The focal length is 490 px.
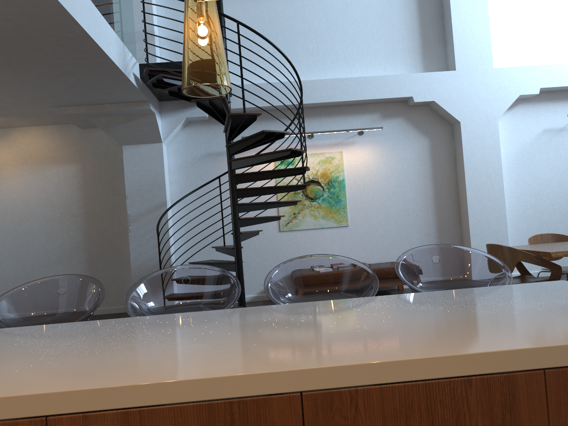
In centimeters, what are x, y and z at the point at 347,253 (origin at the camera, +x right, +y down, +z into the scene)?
(101, 65, 782)

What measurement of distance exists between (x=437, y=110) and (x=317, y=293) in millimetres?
6186

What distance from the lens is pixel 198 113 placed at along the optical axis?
7470mm

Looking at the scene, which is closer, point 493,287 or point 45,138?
point 493,287

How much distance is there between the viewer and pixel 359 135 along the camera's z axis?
7881 mm

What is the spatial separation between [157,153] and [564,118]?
6558 millimetres

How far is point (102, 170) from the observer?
7.68m

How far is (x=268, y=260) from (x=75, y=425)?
6696 millimetres

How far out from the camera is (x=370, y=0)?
7936 millimetres

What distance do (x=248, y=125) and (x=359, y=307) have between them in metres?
4.19

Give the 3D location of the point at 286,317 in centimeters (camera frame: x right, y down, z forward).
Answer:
(1, 36, 172)

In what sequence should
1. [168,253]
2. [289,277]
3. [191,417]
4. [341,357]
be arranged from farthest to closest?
[168,253] → [289,277] → [341,357] → [191,417]

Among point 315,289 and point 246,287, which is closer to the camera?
point 315,289

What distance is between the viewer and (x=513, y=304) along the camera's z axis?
1.63 m

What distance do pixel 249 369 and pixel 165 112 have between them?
6.81 meters

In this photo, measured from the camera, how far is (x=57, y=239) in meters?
7.62

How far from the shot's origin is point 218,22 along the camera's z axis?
4.78 ft

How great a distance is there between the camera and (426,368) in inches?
43.9

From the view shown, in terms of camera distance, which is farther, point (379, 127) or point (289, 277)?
point (379, 127)

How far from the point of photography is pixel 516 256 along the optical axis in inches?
178

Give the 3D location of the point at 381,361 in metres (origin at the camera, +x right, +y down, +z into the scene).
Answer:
(0.22, 0.34, 1.11)

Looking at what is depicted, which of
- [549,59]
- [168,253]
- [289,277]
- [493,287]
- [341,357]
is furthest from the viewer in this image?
[549,59]

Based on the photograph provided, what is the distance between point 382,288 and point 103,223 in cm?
450
